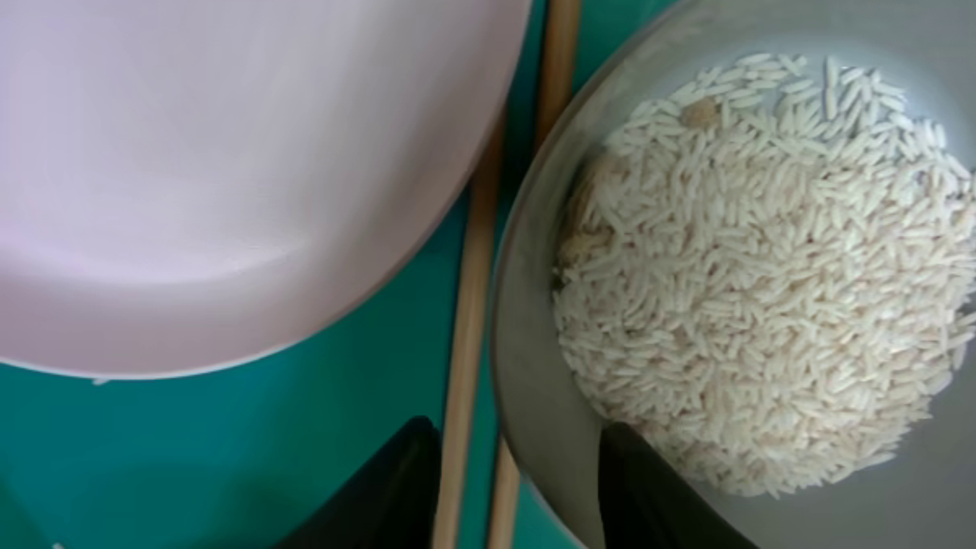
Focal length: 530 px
**Distance and direction, both horizontal and vertical, from the gripper's aim to the white plate seen at x=250, y=103?**
5.9 centimeters left, 5.2 centimeters up

**What is the depth value of the white plate seen at x=250, y=103?**
11.6 centimeters

**The bowl seen at x=927, y=20: nearer than 5 centimeters to the end effector's fingertips? Write 1 for yes and 0 for no.**
0

